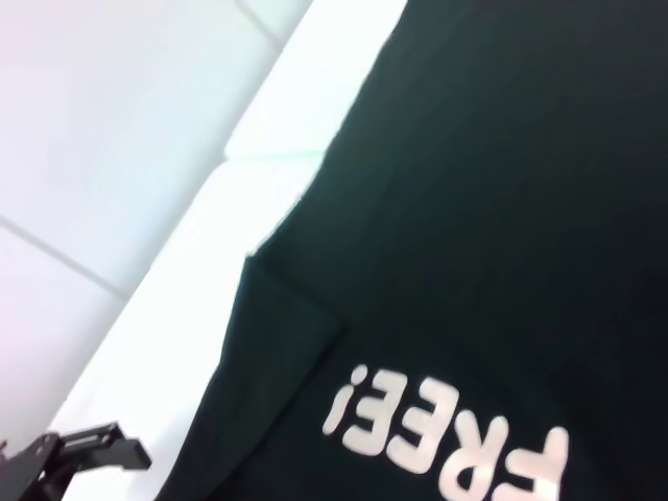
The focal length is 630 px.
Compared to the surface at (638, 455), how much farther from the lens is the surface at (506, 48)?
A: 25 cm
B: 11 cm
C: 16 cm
A

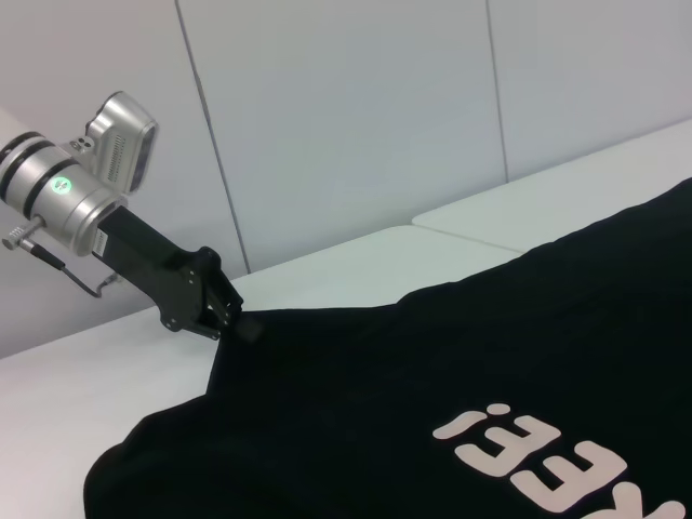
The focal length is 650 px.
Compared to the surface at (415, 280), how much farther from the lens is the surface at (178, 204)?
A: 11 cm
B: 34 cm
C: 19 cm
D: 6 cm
A

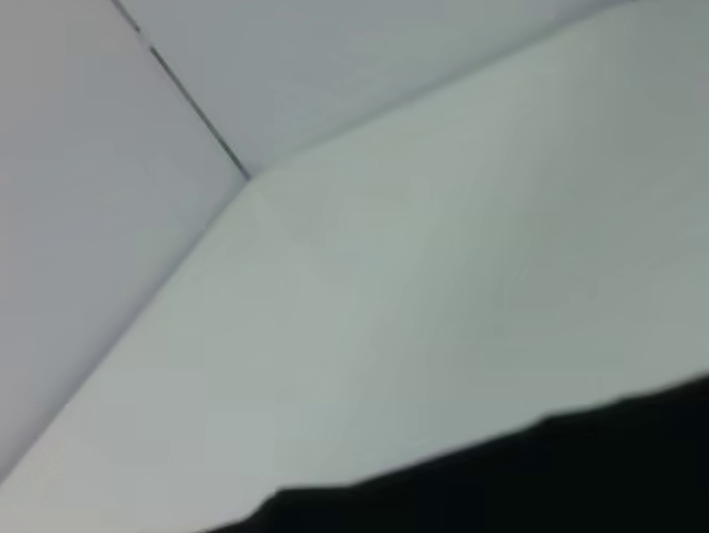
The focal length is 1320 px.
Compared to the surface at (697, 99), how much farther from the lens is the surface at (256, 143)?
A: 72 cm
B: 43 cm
B

